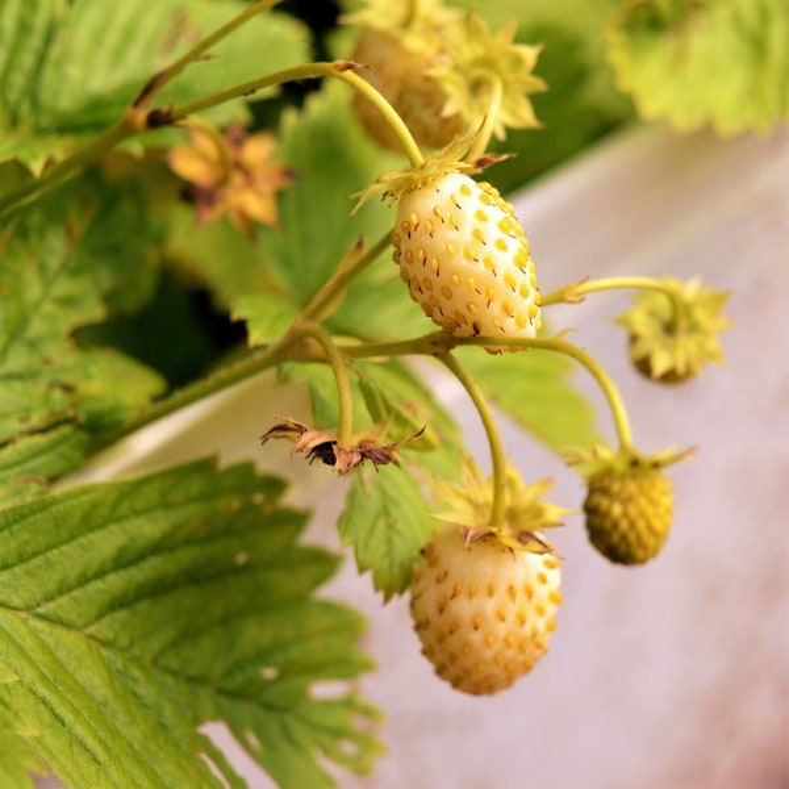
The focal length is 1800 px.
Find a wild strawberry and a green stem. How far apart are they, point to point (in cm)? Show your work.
Wild strawberry: at (487, 584), depth ≈ 15.4 cm
Green stem: at (543, 345), depth ≈ 14.5 cm
Gap across the image ≈ 2.1 cm
Depth gap = 15.4 - 14.5 = 0.9 cm
Distance = √(gap across the image² + depth gap²) = √(2.1² + 0.9²) = 2.3 cm
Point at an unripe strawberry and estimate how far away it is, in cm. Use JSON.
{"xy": [466, 258], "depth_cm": 13.9}
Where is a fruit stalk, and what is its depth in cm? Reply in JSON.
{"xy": [488, 433], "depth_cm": 15.0}
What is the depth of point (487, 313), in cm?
14.0
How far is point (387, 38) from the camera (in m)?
0.186
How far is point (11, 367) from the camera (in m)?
0.177
